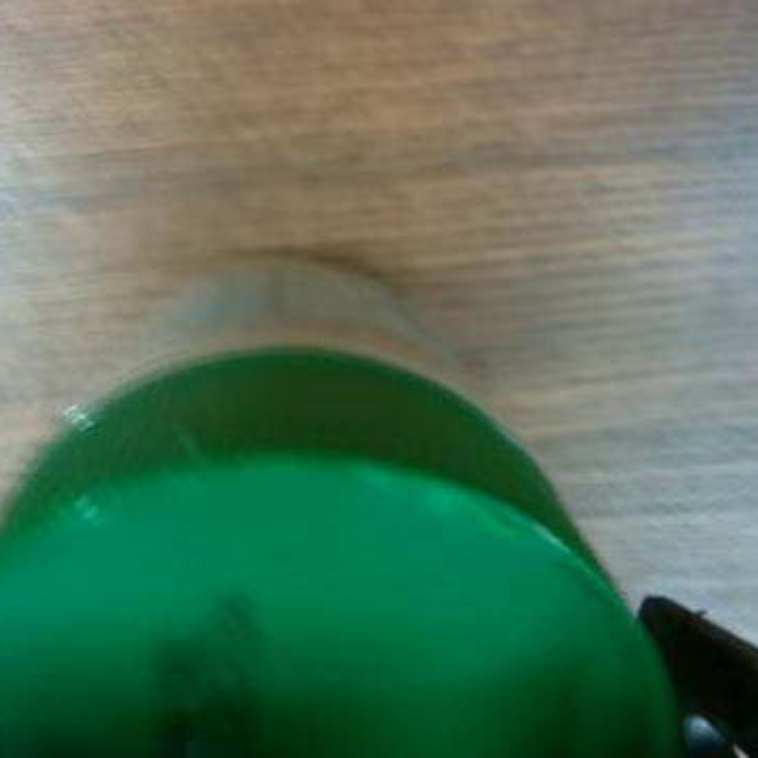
- end-effector offset to the round green lid: 0.001 m left / 0.025 m up / 0.023 m back
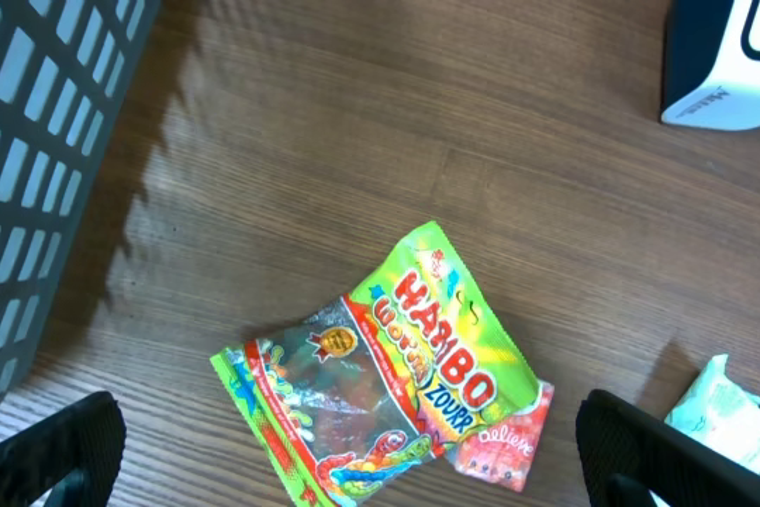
- end-effector offset to the white barcode scanner: 0.249 m right / 0.070 m up / 0.257 m forward
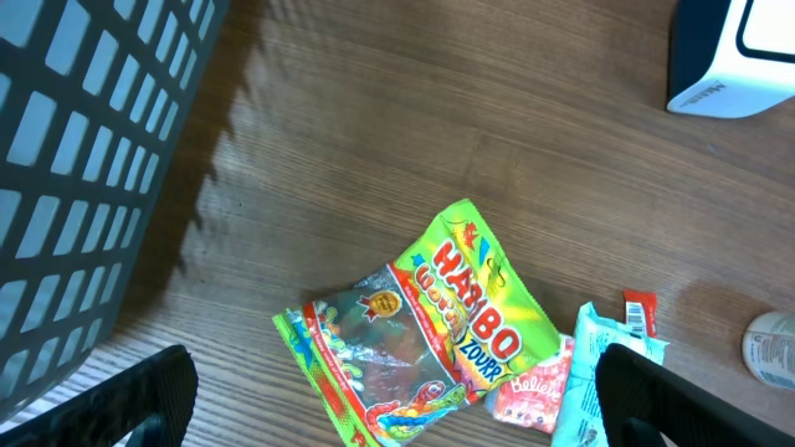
- end-effector offset to the white barcode scanner: 0.251 m right / 0.068 m up / 0.262 m forward
